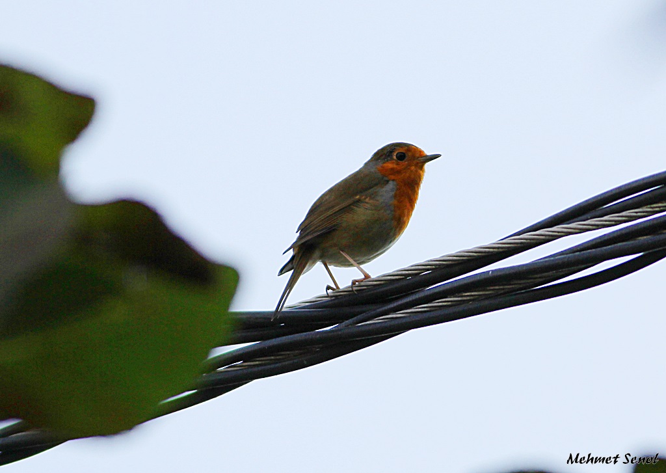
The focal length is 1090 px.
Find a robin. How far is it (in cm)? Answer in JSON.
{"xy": [358, 215], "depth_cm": 63.1}
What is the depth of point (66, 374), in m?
0.262
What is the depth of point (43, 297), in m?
0.263
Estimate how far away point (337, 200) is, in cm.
63.7
